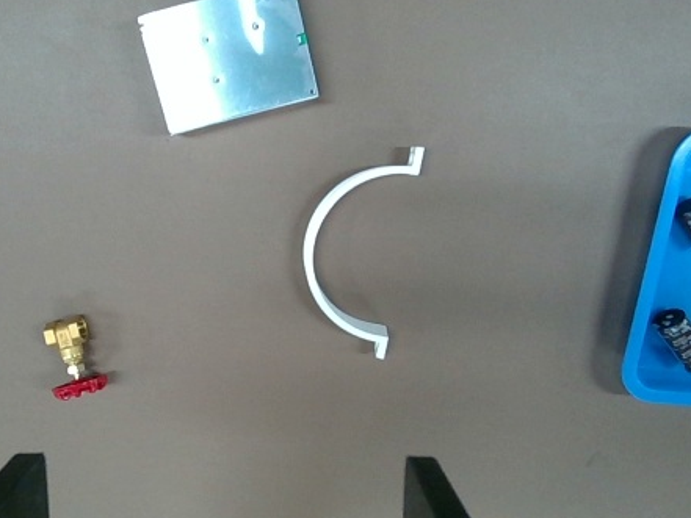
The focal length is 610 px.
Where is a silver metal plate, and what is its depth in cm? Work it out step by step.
Location: (229, 53)
Edge pixels: (154, 75), (305, 36)
Span in pixels = sqrt((305 - 154)**2 + (75 - 36)**2) = 156 px
Actual span ~ 12.9 cm
Depth = focal length * actual span / span in pixels = 610 * 12.9 / 156 = 50.4 cm
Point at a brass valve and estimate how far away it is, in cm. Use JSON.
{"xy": [68, 335], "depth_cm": 57.2}
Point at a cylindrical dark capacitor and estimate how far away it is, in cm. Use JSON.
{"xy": [671, 323], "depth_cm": 57.2}
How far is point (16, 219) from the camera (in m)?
0.567
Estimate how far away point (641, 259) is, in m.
0.580
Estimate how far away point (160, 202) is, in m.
0.565
